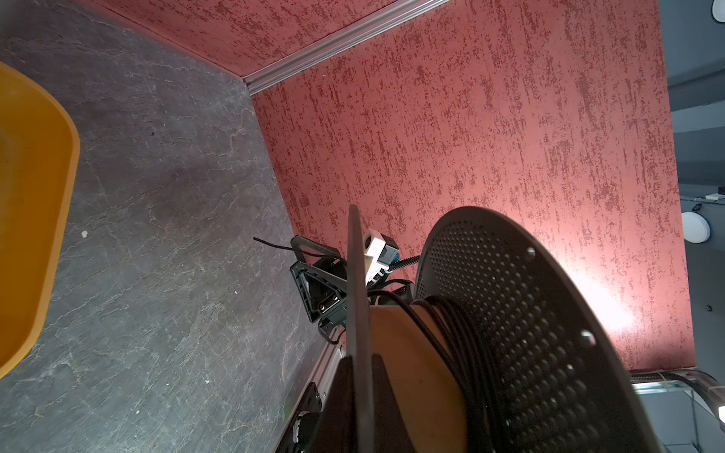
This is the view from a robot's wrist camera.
Compared with the point at (81, 106), the point at (522, 49) is farther from the lens by 0.281 metres.
The point at (564, 51) has a depth from the camera of 0.581 metres.
The distance from the camera to the point at (90, 219) is 0.297 metres.
The z-distance from the camera to the point at (166, 397) is 0.329 metres.
The distance between the lens and the point at (606, 163) is 0.608 metres.
In camera coordinates, the point at (333, 23) has a depth of 0.602 metres.
